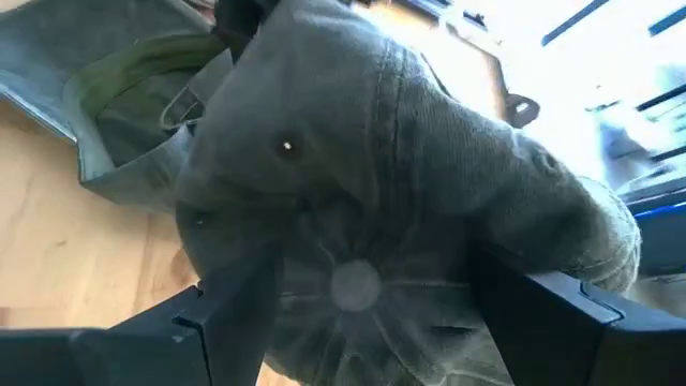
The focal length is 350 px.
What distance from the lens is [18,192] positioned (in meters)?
0.25

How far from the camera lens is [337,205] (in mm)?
106

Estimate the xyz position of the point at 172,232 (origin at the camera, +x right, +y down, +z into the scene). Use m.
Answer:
(-0.147, 0.031, 0.288)

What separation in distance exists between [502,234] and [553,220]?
1.3 cm

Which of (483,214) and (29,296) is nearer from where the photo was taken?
(483,214)

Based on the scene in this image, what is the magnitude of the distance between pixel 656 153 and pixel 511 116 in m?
3.19

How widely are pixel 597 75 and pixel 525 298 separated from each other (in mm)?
3843

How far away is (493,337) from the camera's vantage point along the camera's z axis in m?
0.09

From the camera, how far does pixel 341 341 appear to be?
0.355 feet

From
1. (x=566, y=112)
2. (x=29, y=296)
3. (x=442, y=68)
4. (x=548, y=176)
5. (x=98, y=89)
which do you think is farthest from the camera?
(x=566, y=112)

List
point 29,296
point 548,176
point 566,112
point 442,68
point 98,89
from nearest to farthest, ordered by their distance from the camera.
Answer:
point 548,176 < point 29,296 < point 98,89 < point 442,68 < point 566,112

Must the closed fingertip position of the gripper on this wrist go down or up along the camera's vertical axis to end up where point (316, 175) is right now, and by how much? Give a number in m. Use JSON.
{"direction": "up", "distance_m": 0.024}

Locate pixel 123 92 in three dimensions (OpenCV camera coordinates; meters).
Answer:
(-0.199, -0.090, 0.305)

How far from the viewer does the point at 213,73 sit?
0.970 ft

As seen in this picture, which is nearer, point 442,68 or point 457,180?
point 457,180

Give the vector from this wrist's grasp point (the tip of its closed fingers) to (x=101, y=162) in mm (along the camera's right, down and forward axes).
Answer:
(-182, -41, 130)

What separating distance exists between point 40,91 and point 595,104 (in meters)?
3.67

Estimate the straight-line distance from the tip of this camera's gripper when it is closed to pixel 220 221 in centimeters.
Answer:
5.3

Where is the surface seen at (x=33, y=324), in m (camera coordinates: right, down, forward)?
(-0.209, 0.086, 0.228)

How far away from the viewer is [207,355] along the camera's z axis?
0.194 ft

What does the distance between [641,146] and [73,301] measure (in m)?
3.72

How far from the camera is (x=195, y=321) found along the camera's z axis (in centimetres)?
5.9

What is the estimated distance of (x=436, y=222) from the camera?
0.325 feet

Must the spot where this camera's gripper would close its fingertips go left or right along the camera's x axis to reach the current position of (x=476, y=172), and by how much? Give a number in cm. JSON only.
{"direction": "right", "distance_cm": 2.3}

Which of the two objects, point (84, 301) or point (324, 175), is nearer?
point (324, 175)

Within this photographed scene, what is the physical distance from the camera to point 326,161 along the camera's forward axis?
99mm

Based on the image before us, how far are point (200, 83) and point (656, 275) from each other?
313.8 centimetres
